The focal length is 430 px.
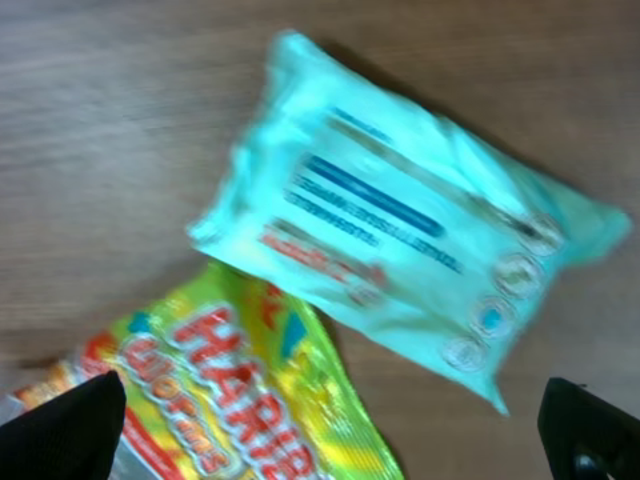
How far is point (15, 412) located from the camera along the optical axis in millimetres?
174

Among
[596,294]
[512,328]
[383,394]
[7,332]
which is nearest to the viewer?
[512,328]

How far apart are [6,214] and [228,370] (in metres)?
0.123

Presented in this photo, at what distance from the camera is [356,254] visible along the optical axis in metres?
0.146

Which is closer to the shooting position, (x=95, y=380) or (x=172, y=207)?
(x=95, y=380)

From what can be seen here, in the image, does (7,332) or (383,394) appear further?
(7,332)

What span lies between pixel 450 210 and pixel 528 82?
0.054 meters

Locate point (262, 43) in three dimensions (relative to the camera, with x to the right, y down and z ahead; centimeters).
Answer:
(-2.1, -7.2, 15.7)

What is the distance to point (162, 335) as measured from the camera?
0.164m

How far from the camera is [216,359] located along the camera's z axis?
0.547 feet

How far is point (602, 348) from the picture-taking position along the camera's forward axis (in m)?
0.168

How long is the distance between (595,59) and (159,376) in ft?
0.633

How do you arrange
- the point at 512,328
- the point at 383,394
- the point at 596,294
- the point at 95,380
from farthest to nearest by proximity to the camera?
1. the point at 383,394
2. the point at 596,294
3. the point at 512,328
4. the point at 95,380

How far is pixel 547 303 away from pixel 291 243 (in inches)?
4.09

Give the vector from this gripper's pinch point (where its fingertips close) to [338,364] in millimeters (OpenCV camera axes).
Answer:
(5, 18, 89)

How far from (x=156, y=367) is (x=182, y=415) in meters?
0.023

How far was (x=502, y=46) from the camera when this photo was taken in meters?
0.145

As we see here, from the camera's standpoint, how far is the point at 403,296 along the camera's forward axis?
0.147 m

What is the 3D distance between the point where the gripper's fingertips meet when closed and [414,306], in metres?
0.061

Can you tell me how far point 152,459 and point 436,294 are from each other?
13.1 centimetres

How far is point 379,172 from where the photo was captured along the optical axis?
140 mm

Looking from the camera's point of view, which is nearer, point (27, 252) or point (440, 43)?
point (440, 43)

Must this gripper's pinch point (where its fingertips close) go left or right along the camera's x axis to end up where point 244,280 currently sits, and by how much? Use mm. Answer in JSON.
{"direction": "left", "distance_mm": 31}

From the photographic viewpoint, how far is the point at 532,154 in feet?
0.503

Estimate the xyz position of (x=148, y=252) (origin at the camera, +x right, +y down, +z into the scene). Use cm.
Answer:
(-7.3, 0.5, 18.7)

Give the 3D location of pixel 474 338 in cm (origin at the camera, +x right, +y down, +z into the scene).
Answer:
(5.2, 3.3, 14.3)

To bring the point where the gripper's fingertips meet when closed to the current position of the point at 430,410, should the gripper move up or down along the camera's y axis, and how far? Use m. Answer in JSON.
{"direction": "down", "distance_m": 0.040}
